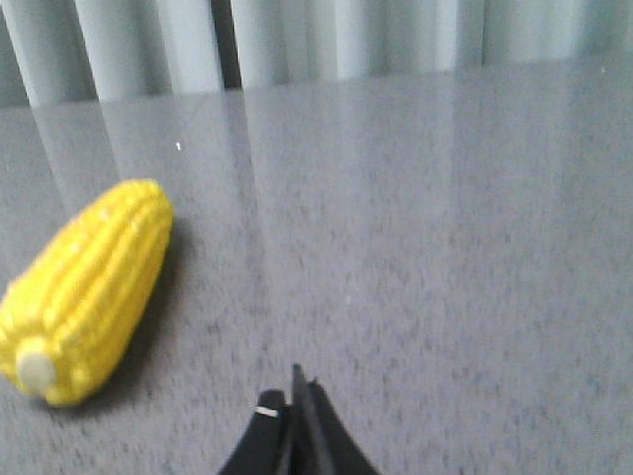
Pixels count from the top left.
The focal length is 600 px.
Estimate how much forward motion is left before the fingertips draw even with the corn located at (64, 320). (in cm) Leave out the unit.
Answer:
10.2
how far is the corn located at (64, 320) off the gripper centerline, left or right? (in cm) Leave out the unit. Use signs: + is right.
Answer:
-8.4
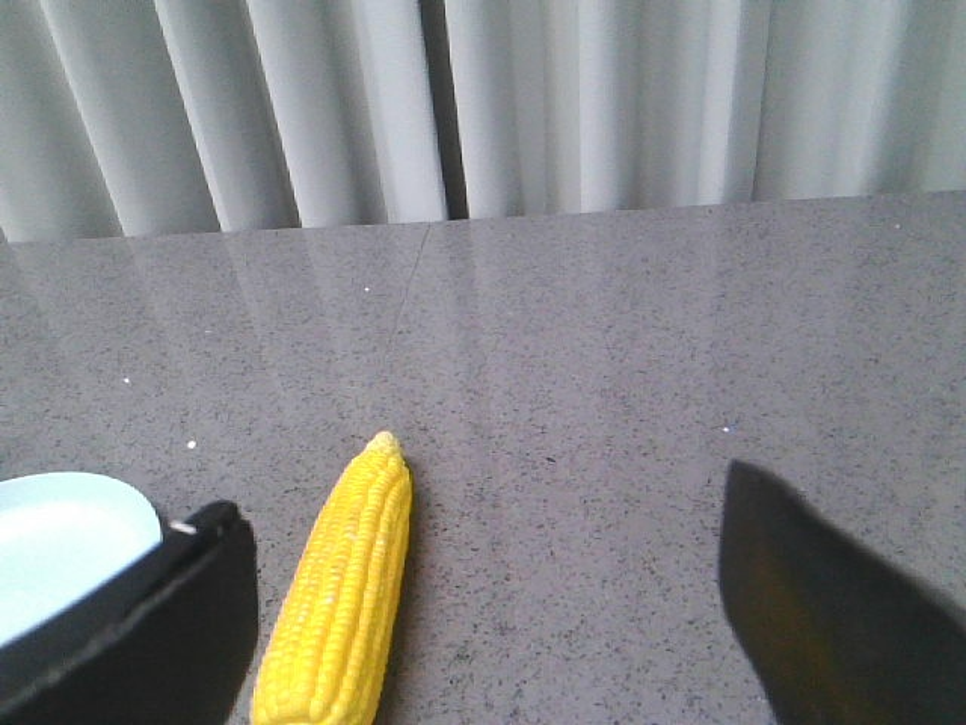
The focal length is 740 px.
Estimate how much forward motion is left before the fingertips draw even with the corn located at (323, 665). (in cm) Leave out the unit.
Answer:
12.6
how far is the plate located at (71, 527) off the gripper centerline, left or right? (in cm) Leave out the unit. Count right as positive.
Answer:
-23.3
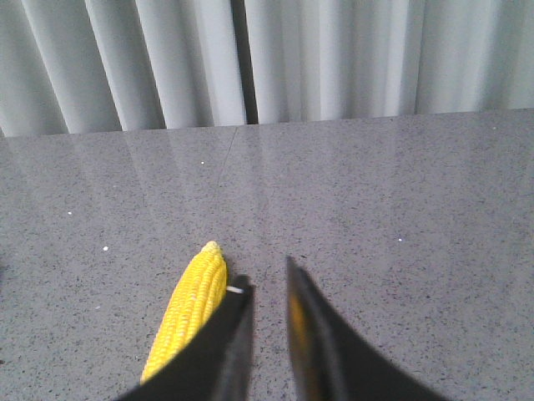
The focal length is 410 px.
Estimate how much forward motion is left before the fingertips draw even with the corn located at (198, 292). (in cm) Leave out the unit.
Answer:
19.6
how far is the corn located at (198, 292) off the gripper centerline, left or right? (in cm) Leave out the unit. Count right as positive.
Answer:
-5.9
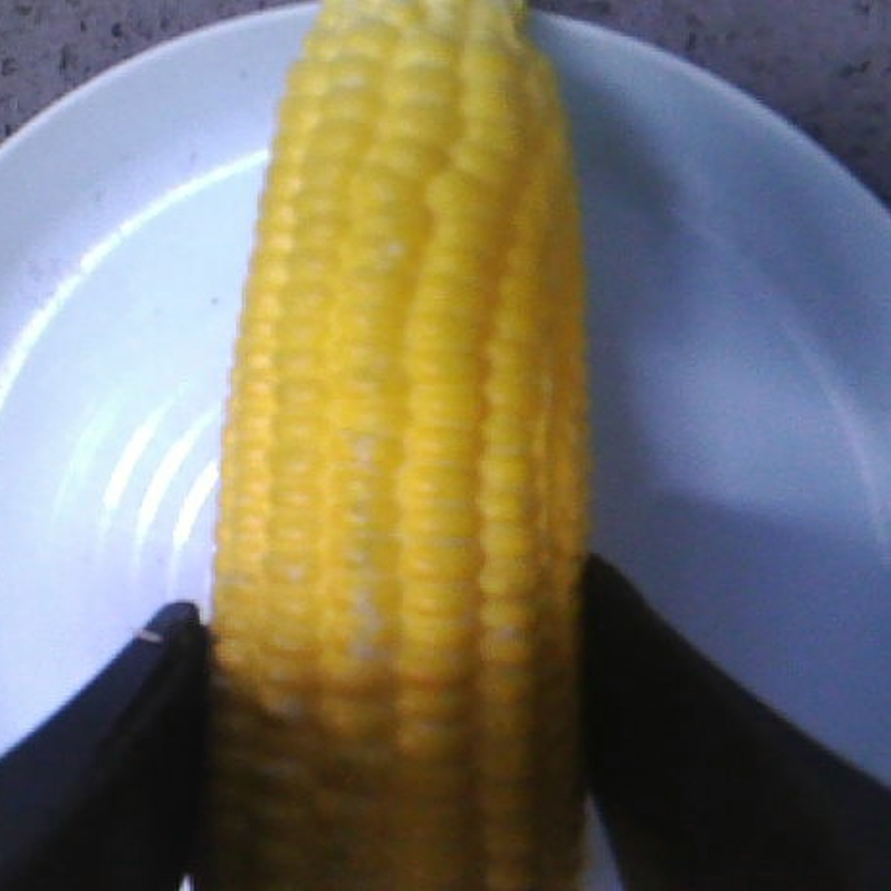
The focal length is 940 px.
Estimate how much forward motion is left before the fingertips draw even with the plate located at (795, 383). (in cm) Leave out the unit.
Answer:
3.4
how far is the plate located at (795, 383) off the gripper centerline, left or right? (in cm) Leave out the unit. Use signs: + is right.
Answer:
+5.7
